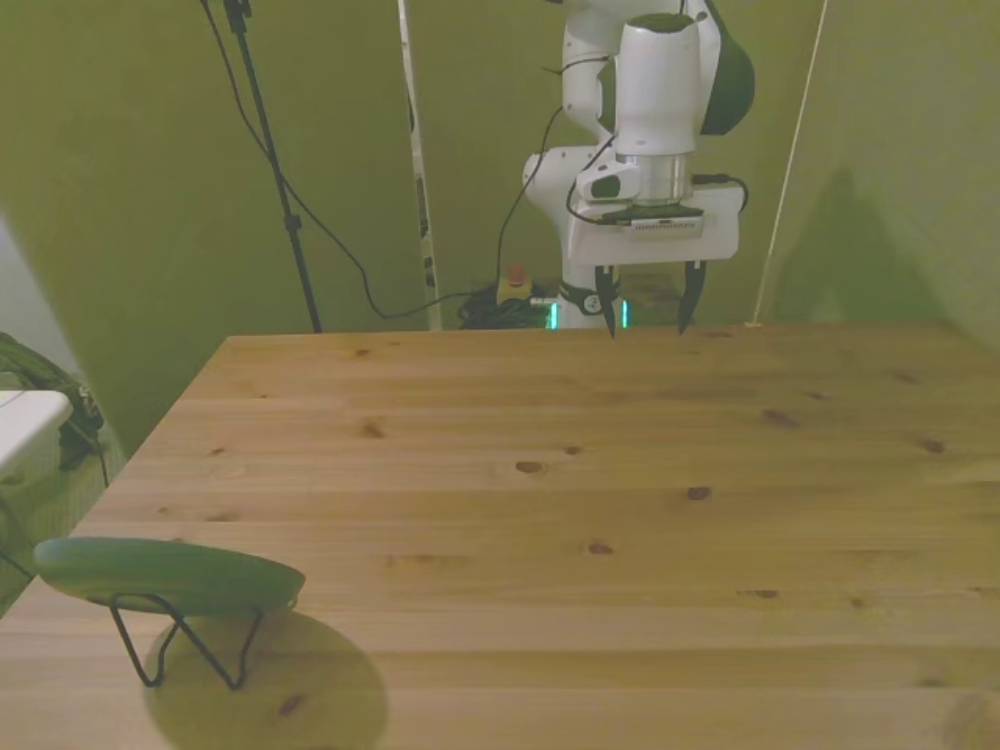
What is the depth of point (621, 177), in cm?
65.2
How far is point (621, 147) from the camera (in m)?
0.655
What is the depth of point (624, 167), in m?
0.656
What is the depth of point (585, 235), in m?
0.699
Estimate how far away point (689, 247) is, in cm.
70.1
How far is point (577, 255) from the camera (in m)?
0.710
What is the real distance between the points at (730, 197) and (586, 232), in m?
0.162
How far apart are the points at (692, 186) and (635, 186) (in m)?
0.072
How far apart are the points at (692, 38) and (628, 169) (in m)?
0.133
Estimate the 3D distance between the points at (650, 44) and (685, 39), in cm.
3.3
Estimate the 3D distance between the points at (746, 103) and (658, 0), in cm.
20.2
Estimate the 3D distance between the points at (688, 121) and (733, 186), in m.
0.101
